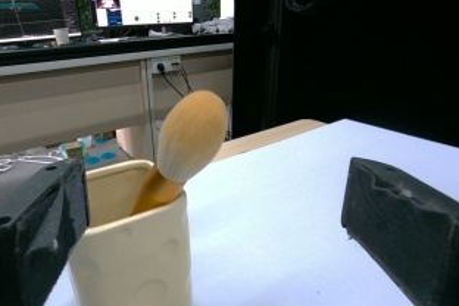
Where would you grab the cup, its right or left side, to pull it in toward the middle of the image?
right
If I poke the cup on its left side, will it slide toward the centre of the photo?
yes
